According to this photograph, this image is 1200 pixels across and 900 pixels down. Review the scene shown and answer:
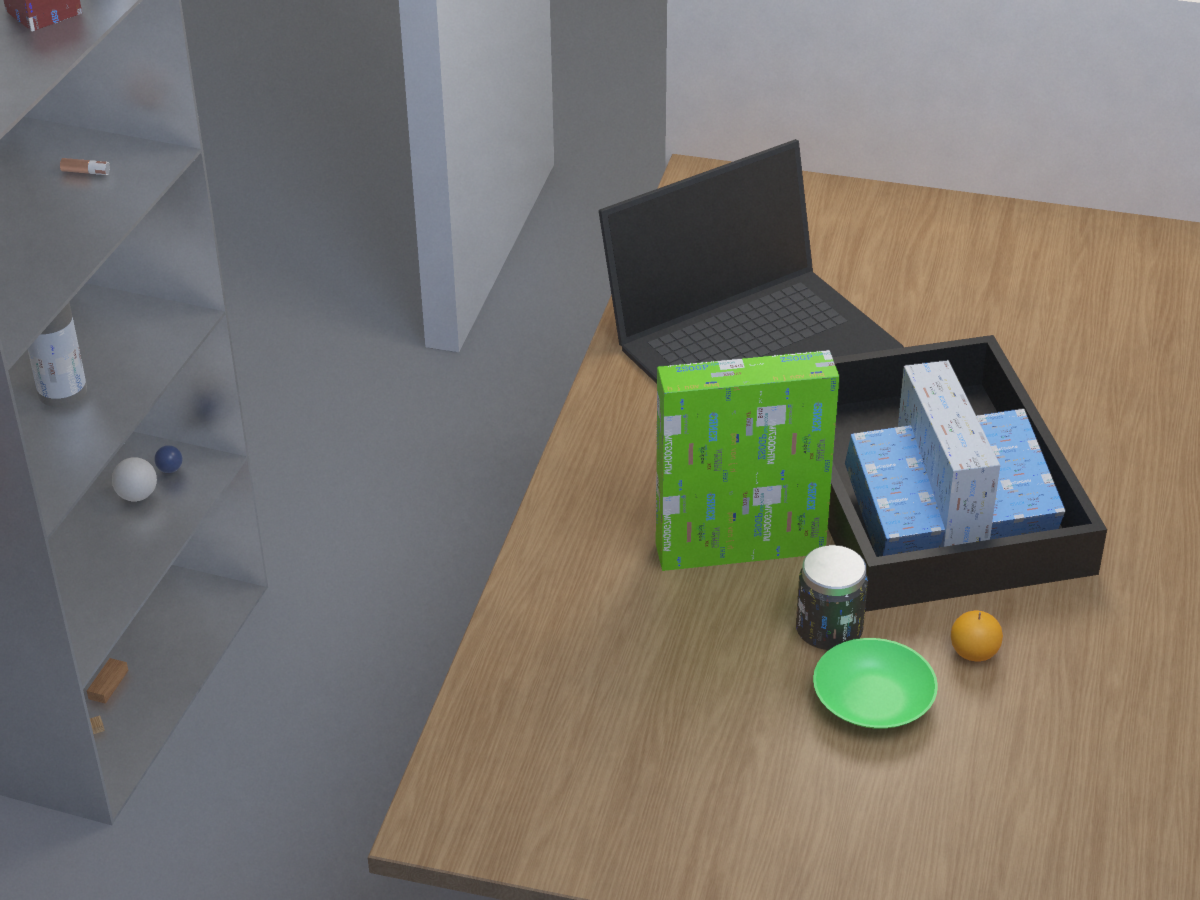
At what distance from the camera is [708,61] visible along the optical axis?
10.802ft

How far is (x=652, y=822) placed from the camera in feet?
7.786

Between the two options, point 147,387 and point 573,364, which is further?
point 573,364

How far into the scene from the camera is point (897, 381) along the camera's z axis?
2.918 meters

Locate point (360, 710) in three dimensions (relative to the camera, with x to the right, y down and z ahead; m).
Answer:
(-0.370, 0.403, 3.358)

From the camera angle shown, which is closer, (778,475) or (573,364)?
(778,475)

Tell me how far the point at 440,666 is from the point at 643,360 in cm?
71.3

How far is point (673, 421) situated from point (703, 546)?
0.678 feet

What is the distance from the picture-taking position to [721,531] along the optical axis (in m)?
2.651

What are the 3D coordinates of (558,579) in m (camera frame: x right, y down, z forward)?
(-0.051, 0.159, 2.670)

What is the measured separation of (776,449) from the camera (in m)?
2.578

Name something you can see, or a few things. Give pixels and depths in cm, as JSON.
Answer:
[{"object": "laptop", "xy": [726, 270], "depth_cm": 306.4}]

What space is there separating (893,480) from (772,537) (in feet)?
0.545

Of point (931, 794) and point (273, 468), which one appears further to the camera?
point (273, 468)

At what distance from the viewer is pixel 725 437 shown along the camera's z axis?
8.382 ft

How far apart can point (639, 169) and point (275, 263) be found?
79.4cm

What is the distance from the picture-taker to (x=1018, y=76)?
3177mm

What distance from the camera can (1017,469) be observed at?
2.698 metres
